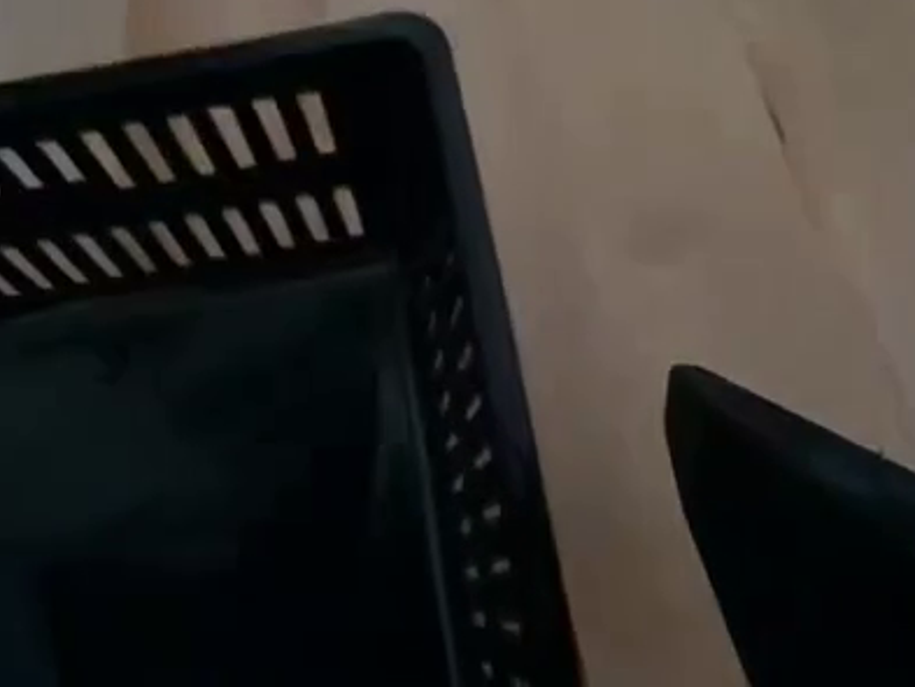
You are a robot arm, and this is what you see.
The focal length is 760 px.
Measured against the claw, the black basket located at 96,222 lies left.
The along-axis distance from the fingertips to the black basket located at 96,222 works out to 3.0 cm.
